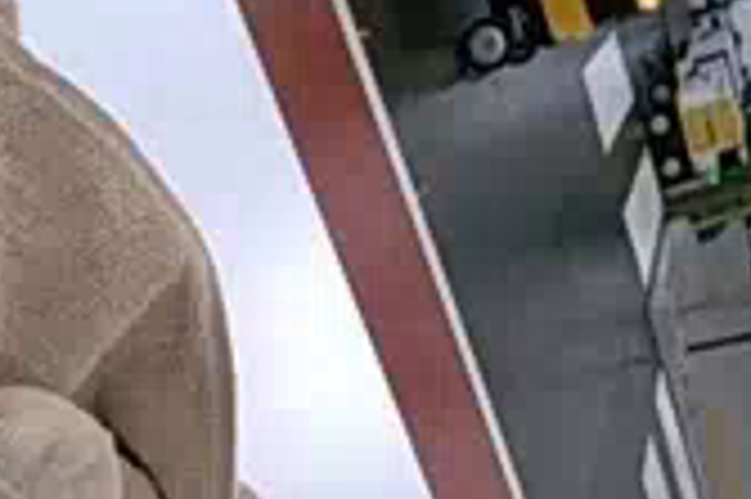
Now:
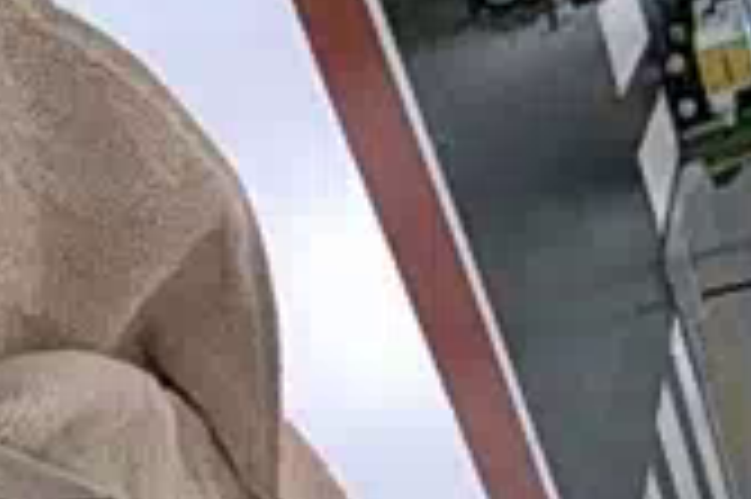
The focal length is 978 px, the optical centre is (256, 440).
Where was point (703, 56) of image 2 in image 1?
[687, 116]
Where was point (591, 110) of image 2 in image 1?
[576, 166]
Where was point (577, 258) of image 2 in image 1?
[563, 312]
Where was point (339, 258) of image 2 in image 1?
[307, 316]
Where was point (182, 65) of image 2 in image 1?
[145, 120]
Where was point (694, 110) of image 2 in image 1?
[678, 168]
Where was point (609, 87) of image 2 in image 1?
[594, 145]
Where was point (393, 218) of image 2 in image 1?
[379, 270]
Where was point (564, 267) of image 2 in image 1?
[549, 321]
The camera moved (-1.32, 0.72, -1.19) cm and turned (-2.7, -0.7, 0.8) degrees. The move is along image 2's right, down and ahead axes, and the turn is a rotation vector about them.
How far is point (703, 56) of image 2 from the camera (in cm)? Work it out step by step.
Match in image 1: (687, 116)
Lens distortion: small
Corrected for the turn = (687, 116) rotated by (2.7, 0.7, -0.8) degrees = (704, 56)
Disparity in x = 704 - 703 = 1 px, too small to triangulate
Depth by eye ≈ 763.6 cm
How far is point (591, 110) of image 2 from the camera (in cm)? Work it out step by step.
Match in image 1: (576, 166)
Lens distortion: small
Corrected for the turn = (576, 166) rotated by (2.7, 0.7, -0.8) degrees = (590, 110)
Disparity in x = 590 - 591 = -1 px, too small to triangulate
Depth by eye ≈ 524.8 cm
